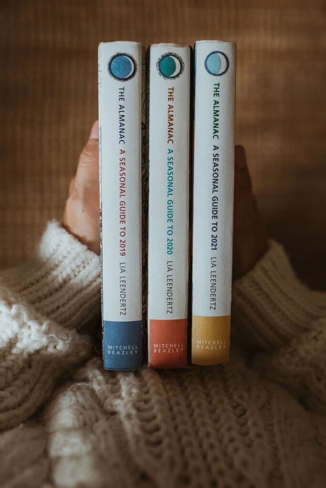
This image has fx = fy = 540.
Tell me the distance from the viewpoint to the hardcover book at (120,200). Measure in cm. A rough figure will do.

About 27 cm

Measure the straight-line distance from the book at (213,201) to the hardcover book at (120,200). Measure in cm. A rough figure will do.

About 5 cm

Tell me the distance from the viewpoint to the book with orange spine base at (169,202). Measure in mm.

About 272 mm

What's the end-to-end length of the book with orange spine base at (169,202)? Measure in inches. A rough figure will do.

About 6 in

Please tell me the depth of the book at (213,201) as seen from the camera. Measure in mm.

About 272 mm

